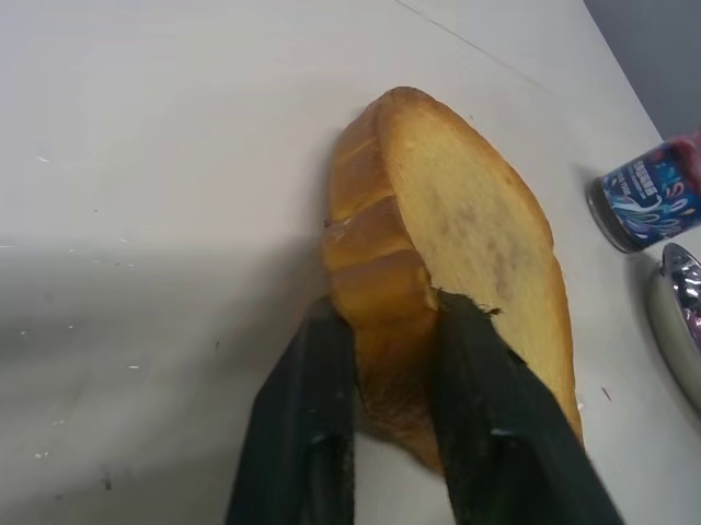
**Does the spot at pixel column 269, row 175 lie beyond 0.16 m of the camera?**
nope

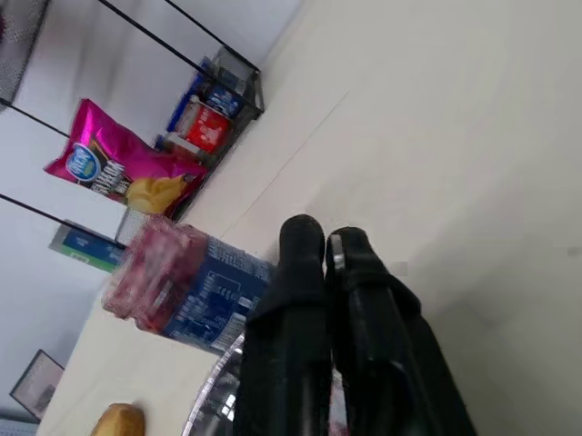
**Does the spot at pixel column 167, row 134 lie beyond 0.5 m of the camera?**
yep

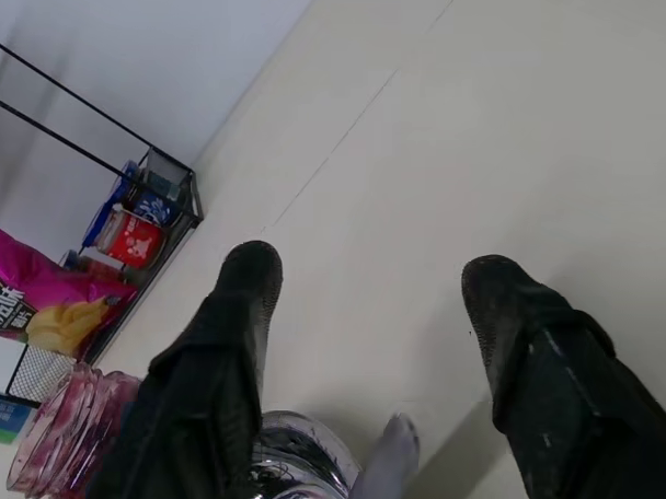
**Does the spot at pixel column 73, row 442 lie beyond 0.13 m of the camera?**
yep

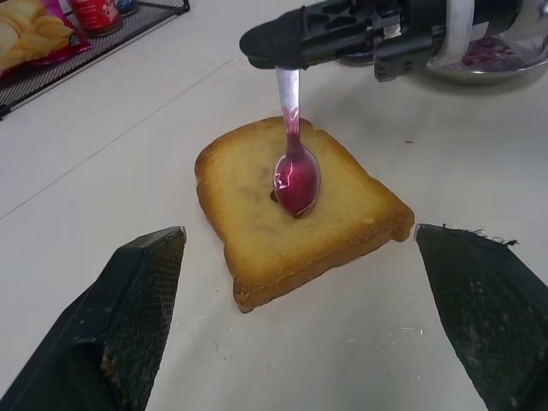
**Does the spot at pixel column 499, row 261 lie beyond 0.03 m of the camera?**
yep

